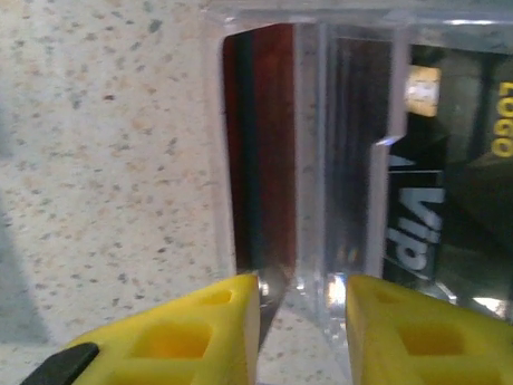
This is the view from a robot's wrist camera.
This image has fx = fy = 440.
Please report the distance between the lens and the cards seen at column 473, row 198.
9.3 cm.

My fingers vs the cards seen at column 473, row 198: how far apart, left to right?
Right 3.6 cm.

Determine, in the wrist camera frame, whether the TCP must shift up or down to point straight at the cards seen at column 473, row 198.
Up.

